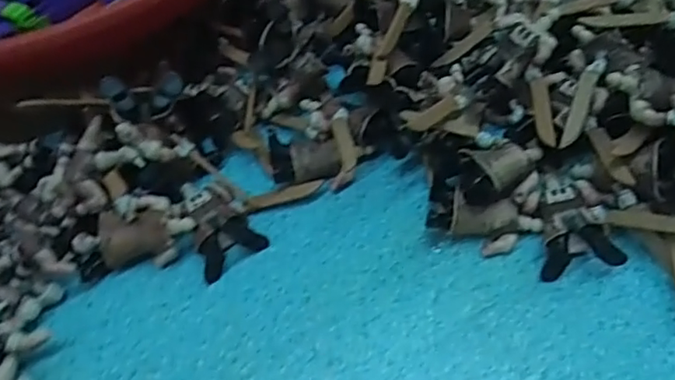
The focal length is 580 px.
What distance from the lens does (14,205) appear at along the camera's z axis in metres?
0.318

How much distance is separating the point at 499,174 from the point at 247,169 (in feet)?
0.475

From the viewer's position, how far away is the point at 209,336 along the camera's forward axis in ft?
0.950

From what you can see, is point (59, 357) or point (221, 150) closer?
point (59, 357)

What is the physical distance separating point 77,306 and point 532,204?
24.3 cm

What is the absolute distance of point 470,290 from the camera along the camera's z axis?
29.0 centimetres

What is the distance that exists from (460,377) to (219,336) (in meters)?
0.118

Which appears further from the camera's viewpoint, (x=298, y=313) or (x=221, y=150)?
(x=221, y=150)

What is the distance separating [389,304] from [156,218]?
12.7cm

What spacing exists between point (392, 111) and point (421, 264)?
8.6 centimetres

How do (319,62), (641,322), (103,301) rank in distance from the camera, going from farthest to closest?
(319,62) > (103,301) > (641,322)

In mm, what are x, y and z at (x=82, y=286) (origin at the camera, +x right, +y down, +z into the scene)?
(-136, 51, 308)

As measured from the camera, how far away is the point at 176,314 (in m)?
0.296

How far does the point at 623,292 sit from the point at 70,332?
0.278 metres

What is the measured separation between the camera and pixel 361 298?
0.293 meters

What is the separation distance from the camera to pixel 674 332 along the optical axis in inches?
10.68

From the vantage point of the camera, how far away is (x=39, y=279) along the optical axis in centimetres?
29.6

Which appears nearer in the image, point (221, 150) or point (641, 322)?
point (641, 322)

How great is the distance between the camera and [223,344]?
286mm

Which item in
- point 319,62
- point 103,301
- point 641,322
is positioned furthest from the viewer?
point 319,62

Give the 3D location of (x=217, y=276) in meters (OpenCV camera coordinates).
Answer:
(-0.063, 0.045, 0.305)

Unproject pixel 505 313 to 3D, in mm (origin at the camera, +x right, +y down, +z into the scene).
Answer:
(81, 60, 281)

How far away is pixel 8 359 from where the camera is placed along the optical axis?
0.885 feet
